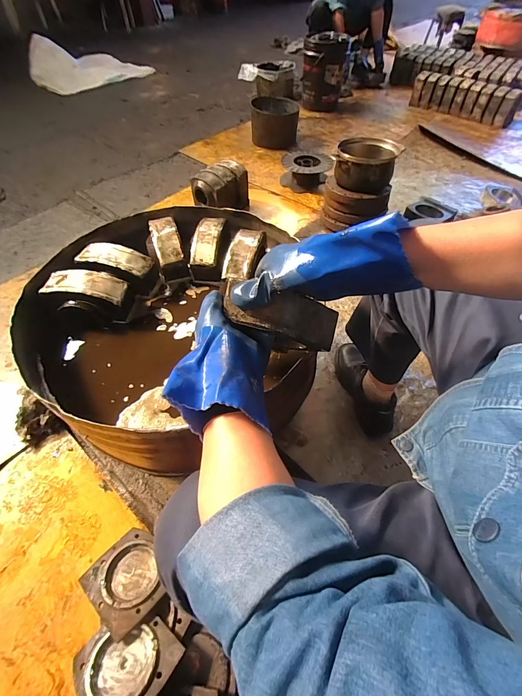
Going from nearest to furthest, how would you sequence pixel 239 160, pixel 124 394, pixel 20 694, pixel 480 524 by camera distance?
pixel 480 524, pixel 124 394, pixel 20 694, pixel 239 160

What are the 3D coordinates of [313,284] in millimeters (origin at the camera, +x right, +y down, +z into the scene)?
(62, -74, 378)

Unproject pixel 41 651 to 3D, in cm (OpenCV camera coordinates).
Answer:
(-46.4, 64.2, 68.4)

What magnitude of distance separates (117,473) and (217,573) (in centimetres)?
72.6

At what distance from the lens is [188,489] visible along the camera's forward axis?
331 millimetres

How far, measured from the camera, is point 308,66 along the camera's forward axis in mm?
2054

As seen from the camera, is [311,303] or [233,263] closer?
[311,303]

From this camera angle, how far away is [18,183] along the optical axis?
5.713 ft

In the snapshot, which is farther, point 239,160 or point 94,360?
point 239,160

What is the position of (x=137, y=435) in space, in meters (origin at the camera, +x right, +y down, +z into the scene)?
(-0.182, 0.129, 0.475)

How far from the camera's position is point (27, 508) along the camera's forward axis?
2.709 ft

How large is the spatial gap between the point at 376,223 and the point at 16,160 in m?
2.36

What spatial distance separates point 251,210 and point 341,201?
1.511 feet

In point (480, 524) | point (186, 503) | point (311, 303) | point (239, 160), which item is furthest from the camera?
point (239, 160)

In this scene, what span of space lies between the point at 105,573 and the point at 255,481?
68.2 cm

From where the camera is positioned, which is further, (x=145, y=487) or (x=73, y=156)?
(x=73, y=156)

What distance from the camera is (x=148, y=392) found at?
59.5cm

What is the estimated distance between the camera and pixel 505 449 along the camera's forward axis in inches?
9.21

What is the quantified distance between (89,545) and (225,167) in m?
1.44

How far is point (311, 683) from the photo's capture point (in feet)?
0.50

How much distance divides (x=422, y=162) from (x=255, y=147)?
935mm

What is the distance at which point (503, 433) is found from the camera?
243 mm

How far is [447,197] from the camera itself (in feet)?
5.29
